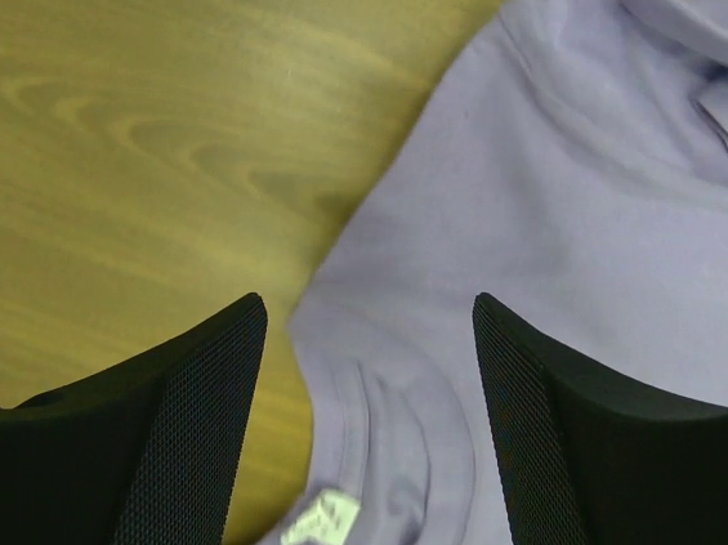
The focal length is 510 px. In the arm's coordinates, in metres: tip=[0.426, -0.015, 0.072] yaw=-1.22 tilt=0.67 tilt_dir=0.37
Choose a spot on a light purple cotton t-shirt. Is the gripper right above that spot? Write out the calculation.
Light purple cotton t-shirt: at (594, 172)
Spot straight below the gripper: (376, 251)
Offset right in the image ≈ 0.086 m
Offset up in the image ≈ 0.032 m
Image right, in the arm's axes = (cos(yaw), sin(yaw)) = (cos(-1.22), sin(-1.22)) = (0.344, -0.939)
Image up, in the arm's axes = (-sin(yaw), cos(yaw)) = (0.939, 0.344)
Move = offset right × image right + offset up × image up = 0.086 × (0.344, -0.939) + 0.032 × (0.939, 0.344) = (0.060, -0.070) m
Target = tip + move = (0.426, -0.015) + (0.060, -0.070) = (0.486, -0.085) m
Distance to move = √(0.060² + (-0.070)²) = 0.092 m
Lined up (within 0.02 m)? 0.092 ≥ 0.02, so no
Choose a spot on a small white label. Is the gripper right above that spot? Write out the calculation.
Small white label: at (325, 525)
Spot straight below the gripper: (376, 251)
Offset right in the image ≈ -0.026 m
Offset up in the image ≈ -0.132 m
Image right, in the arm's axes = (cos(yaw), sin(yaw)) = (cos(-1.22), sin(-1.22)) = (0.344, -0.939)
Image up, in the arm's axes = (-sin(yaw), cos(yaw)) = (0.939, 0.344)
Move = offset right × image right + offset up × image up = -0.026 × (0.344, -0.939) + (-0.132) × (0.939, 0.344) = (-0.133, -0.021) m
Target = tip + move = (0.426, -0.015) + (-0.133, -0.021) = (0.293, -0.036) m
Distance to move = √((-0.133)² + (-0.021)²) = 0.135 m
Lined up (within 0.02 m)? 0.135 ≥ 0.02, so no
